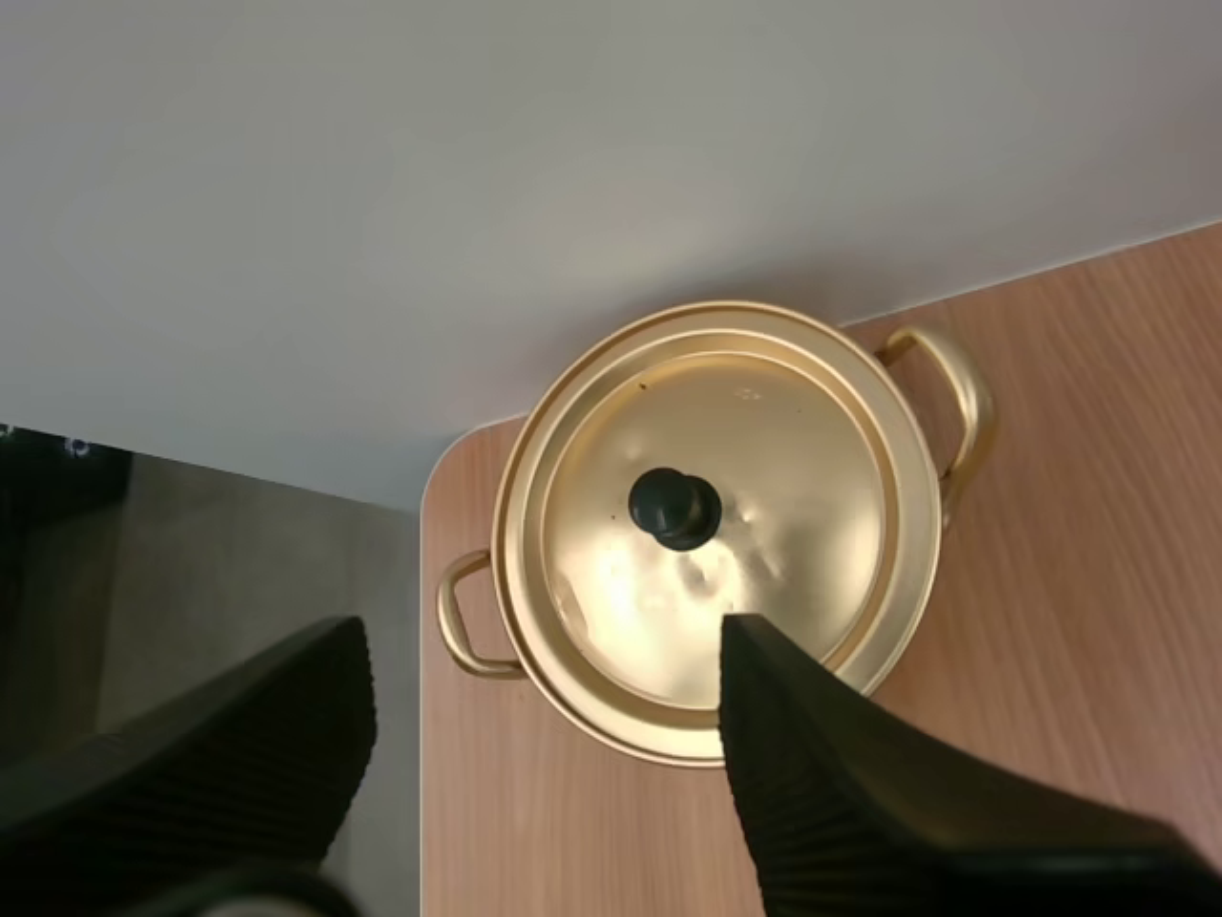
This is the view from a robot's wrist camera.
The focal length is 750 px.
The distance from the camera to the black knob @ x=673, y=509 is 24.8 centimeters.
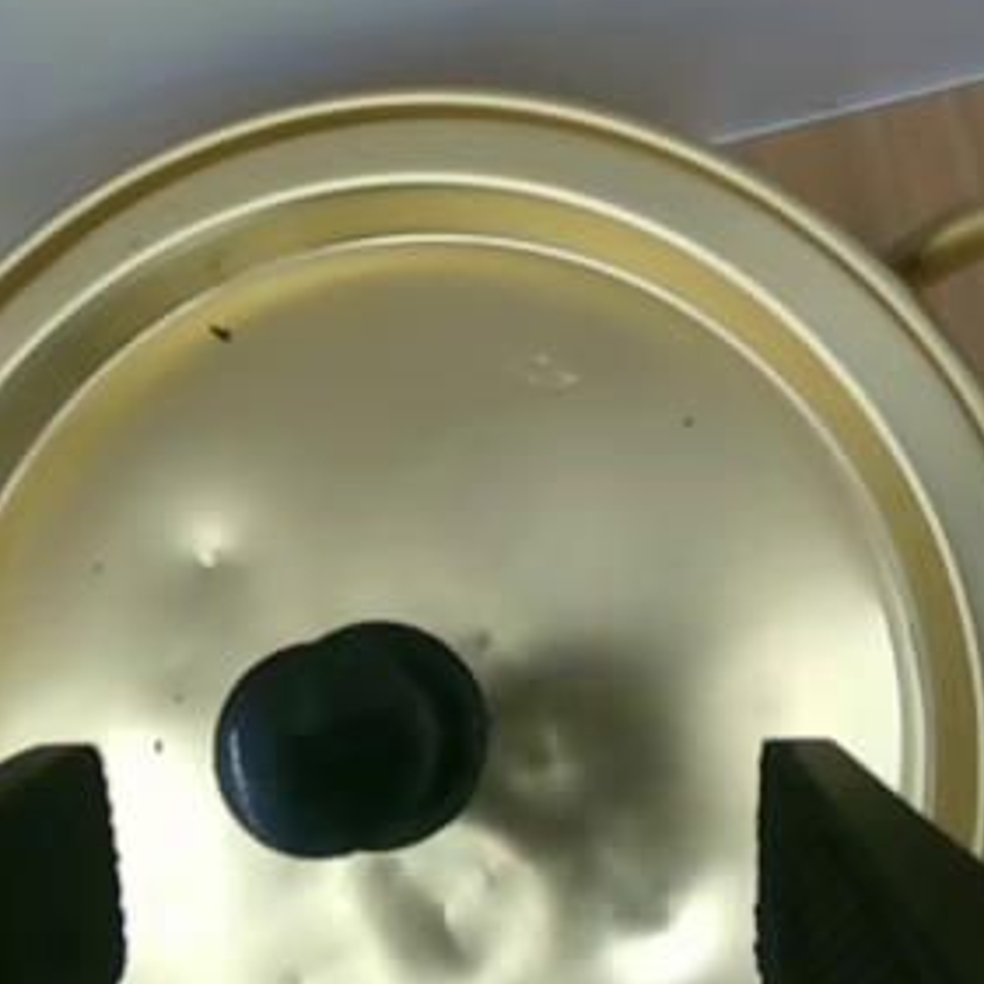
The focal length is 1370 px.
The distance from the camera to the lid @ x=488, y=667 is 17.1 centimeters.
